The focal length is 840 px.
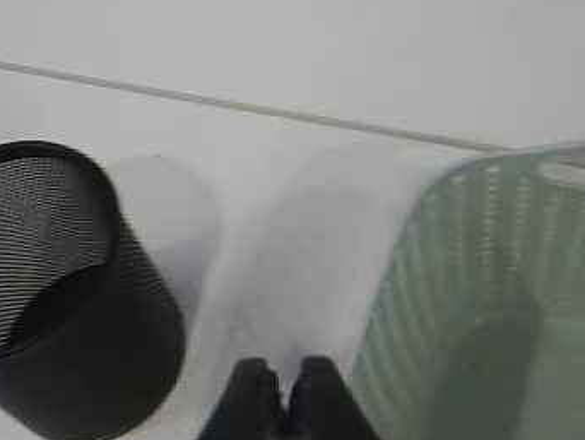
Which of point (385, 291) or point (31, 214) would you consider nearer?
point (385, 291)

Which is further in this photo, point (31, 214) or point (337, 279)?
point (337, 279)

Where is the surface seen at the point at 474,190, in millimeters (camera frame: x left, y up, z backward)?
(-64, 10, -296)

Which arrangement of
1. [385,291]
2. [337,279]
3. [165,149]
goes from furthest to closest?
[165,149] → [337,279] → [385,291]

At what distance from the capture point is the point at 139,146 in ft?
1.41

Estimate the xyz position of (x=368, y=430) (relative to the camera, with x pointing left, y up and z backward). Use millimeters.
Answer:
(-9, -24, -97)

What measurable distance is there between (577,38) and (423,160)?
10.4 cm

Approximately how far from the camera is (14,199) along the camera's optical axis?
12.74 inches

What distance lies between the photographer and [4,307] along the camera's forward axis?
35.4cm

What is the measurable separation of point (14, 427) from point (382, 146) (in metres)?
0.21

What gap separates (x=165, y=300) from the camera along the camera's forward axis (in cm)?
34.4

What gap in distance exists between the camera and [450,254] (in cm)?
31.8

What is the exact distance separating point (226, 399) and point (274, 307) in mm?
266

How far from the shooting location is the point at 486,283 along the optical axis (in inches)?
13.34

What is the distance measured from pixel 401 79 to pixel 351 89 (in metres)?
0.03

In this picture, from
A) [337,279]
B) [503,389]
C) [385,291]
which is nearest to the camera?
[385,291]

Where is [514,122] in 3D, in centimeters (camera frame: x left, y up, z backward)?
(-10.6, 4.7, -40.2)

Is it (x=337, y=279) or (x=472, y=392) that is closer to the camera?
(x=472, y=392)

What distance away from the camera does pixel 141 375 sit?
0.32 meters

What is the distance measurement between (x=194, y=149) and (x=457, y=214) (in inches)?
6.48

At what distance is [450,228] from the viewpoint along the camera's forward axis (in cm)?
30.6

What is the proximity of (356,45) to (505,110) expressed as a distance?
0.284ft

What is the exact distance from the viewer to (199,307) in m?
0.38
